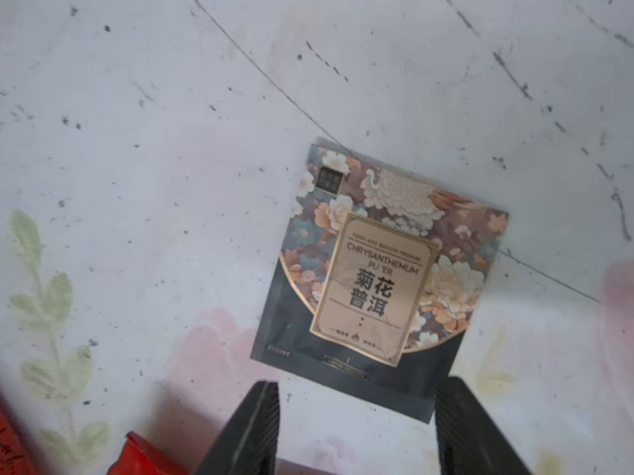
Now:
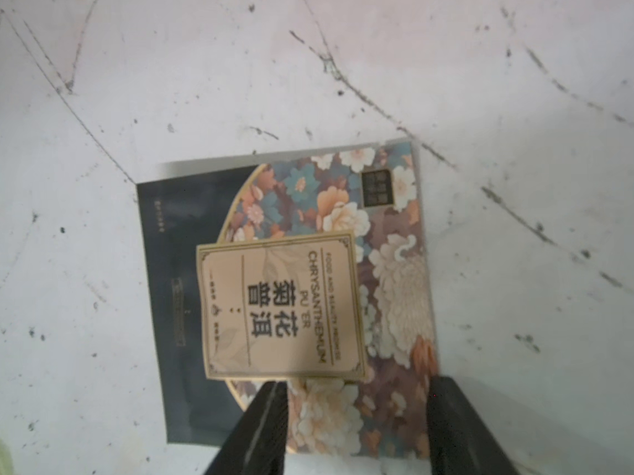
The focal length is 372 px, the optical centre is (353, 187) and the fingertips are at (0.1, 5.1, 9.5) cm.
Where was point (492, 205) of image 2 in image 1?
[497, 66]
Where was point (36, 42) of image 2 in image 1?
out of view
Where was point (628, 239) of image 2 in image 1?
[576, 103]
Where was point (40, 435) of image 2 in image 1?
[71, 211]
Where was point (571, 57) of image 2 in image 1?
out of view
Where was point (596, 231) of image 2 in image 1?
[559, 95]
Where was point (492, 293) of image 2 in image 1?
[484, 127]
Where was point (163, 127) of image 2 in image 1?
out of view
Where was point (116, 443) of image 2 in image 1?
[155, 219]
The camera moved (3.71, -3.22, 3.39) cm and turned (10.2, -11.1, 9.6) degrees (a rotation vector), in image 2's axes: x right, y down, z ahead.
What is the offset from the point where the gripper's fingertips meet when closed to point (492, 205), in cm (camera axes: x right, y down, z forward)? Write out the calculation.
Same point in image 1: (497, 66)
Lens distortion: small, but non-square pixels can throw off triangulation
Depth by eye ~ 9.6 cm
Right of the camera = (x - centre x) * depth / focal length = (492 - 353) * 9.6 / 372 = 3.6 cm
Down from the camera = (y - centre y) * depth / focal length = (205 - 187) * 9.6 / 372 = 0.5 cm
From the fingertips = (right, down, depth) - fingertips = (3.6, 0.5, 9.6) - (0.1, 5.1, 9.5) = (3.5, -4.6, 0.1) cm
Is that point where the fingertips would close? no
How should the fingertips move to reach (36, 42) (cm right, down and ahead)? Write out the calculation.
Same point in image 1: out of view, so can't triangulate
Depth by eye ~ 15.2 cm
Right of the camera ~ -13.0 cm
Down from the camera ~ -5.5 cm
From the fingertips = (right, down, depth) - fingertips = (-13.0, -5.5, 15.2) - (0.1, 5.1, 9.5) = (-13.1, -10.6, 5.7) cm
Is that point where the fingertips would close? no
